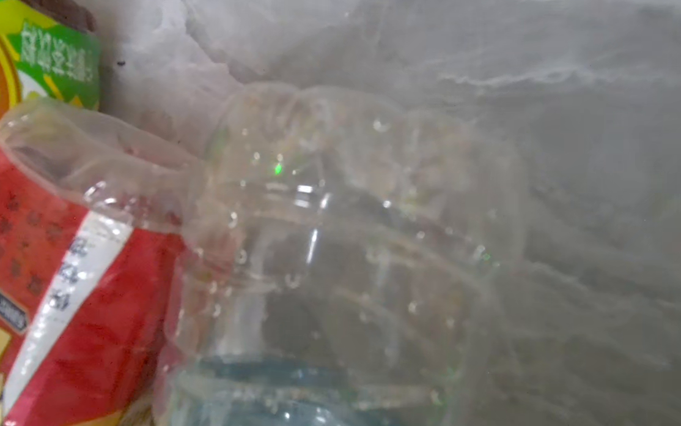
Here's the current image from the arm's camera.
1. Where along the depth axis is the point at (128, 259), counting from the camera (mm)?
approx. 79 mm
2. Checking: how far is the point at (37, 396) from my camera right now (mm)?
approx. 80 mm
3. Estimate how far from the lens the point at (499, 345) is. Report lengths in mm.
approx. 113 mm
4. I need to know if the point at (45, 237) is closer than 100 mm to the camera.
yes
